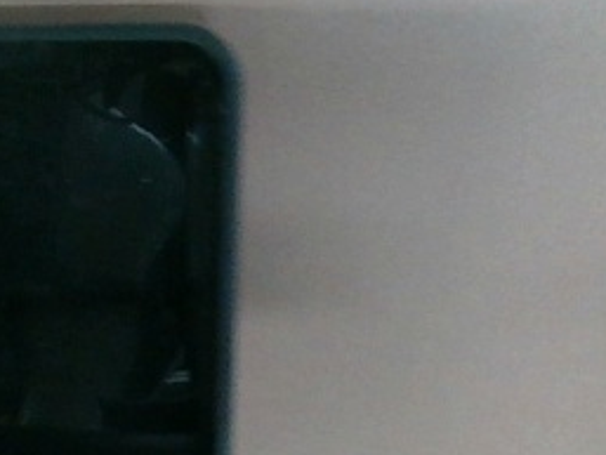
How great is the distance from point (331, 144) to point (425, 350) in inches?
3.55

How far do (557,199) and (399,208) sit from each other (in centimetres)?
5.5

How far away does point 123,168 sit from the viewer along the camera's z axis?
315mm

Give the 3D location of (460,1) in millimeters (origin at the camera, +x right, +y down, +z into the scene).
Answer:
(50, -74, 316)

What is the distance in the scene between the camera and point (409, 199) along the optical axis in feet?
1.11

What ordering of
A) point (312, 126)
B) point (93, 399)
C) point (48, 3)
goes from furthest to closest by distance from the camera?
point (93, 399) → point (312, 126) → point (48, 3)

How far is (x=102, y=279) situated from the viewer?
0.33 metres

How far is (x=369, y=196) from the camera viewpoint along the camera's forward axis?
1.107ft

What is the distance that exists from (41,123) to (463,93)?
14.4 centimetres

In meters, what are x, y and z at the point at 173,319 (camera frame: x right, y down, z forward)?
(-0.049, 0.034, 0.338)

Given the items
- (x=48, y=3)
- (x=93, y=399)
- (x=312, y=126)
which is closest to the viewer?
(x=48, y=3)

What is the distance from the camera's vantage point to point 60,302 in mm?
334

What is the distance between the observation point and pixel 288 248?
342 millimetres

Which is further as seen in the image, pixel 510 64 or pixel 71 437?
pixel 71 437

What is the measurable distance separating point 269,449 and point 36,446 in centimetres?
9.5

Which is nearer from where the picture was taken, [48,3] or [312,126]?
[48,3]

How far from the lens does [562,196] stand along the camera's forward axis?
343 millimetres

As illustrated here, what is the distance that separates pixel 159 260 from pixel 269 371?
0.07 m

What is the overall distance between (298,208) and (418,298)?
58mm

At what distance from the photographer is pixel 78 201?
0.32 meters

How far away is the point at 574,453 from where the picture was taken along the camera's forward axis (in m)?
0.38

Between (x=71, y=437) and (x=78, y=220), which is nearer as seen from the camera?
(x=78, y=220)

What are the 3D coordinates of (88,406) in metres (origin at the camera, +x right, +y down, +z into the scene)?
(-0.084, 0.071, 0.350)
